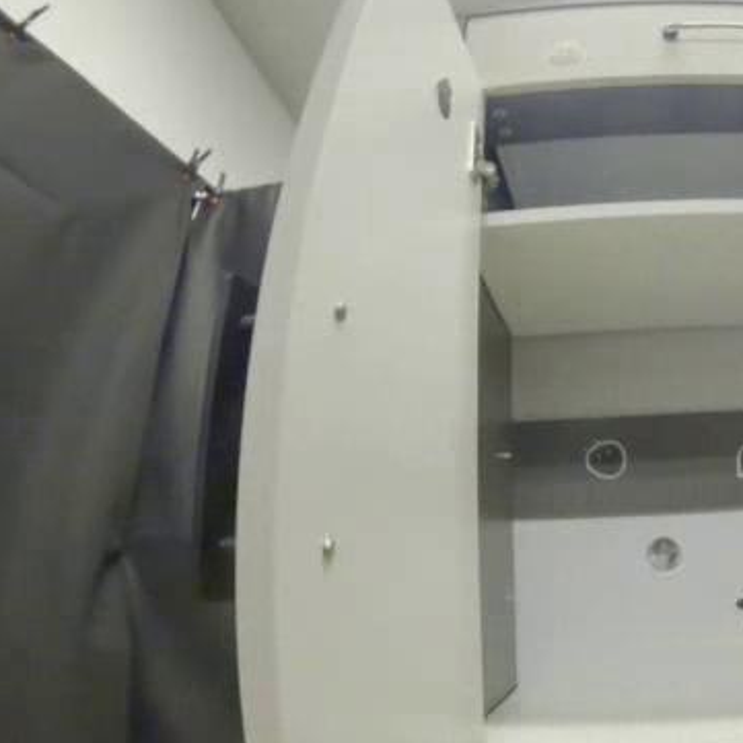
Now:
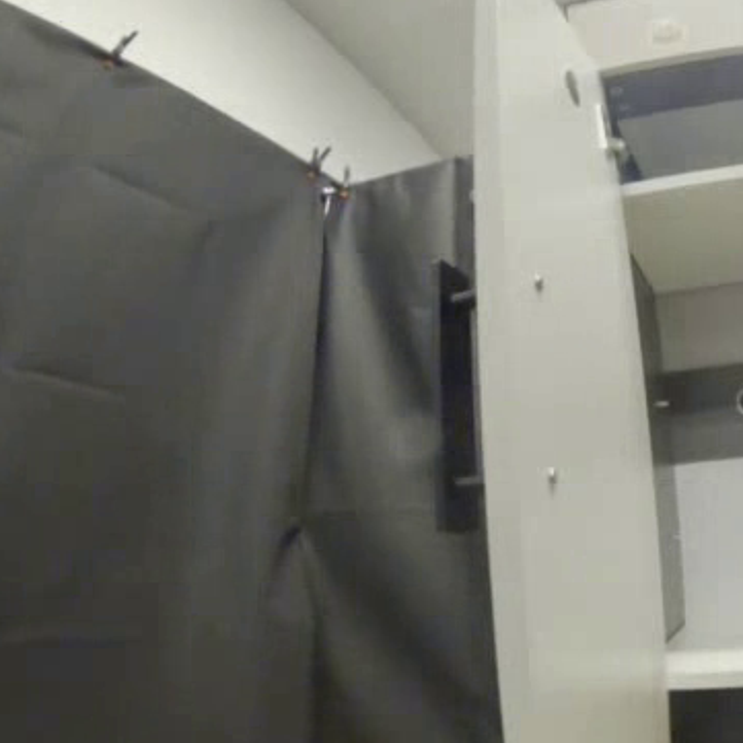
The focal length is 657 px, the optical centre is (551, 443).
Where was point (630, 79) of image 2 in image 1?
[518, 101]
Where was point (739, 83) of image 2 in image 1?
[634, 117]
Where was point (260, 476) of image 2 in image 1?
[81, 493]
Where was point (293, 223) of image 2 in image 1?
[157, 225]
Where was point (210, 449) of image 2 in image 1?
[36, 459]
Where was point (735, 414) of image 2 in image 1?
[583, 472]
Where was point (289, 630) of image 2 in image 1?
[101, 663]
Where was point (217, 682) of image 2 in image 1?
[30, 710]
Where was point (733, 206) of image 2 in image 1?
[603, 246]
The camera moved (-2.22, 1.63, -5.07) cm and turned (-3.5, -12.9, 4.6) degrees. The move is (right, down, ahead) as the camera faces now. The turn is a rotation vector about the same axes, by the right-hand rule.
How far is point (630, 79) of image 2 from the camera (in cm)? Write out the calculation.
Same point in image 1: (518, 101)
Lens distortion: too large to triangulate
Estimated depth: about 57.6 cm
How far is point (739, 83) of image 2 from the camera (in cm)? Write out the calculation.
Same point in image 1: (634, 117)
Lens distortion: too large to triangulate
Estimated depth: about 57.6 cm
